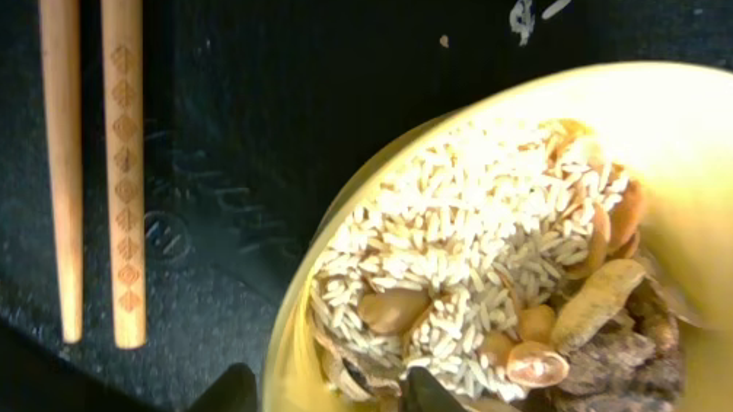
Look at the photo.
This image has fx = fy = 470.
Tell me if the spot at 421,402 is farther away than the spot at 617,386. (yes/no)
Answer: no
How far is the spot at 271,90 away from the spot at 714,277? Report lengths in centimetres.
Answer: 11.1
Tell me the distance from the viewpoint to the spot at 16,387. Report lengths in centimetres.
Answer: 10.8
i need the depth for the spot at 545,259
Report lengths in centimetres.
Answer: 11.7
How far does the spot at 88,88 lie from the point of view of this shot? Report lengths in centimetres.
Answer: 9.8
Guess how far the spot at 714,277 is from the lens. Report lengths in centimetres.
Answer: 11.5
